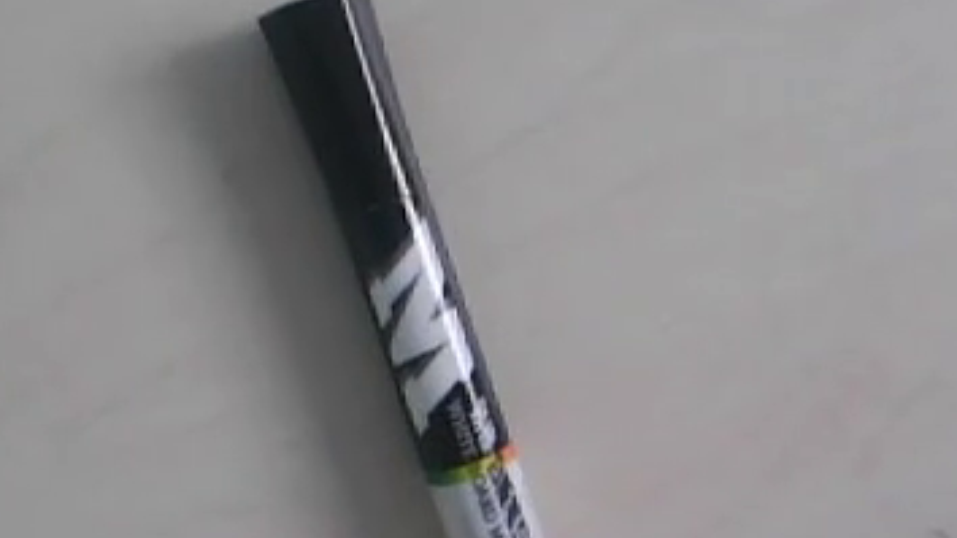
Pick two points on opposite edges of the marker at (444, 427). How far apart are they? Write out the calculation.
Actual size ≈ 1.5 cm
Opposite edges: (413, 438), (501, 409)
Apparent size = √((501 - 413)² + (438 - 409)²) = 93 px
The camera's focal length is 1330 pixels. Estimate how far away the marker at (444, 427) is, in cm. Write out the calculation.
Depth = focal length · actual size / apparent size = 1330 · 1.5 / 93 = 21.5 cm
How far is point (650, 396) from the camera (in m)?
0.228
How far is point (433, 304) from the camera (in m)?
0.207
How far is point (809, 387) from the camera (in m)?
0.233
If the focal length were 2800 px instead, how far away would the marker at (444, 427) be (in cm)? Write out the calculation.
Depth = focal length · actual size / apparent size = 2800 · 1.5 / 93 = 45.2 cm
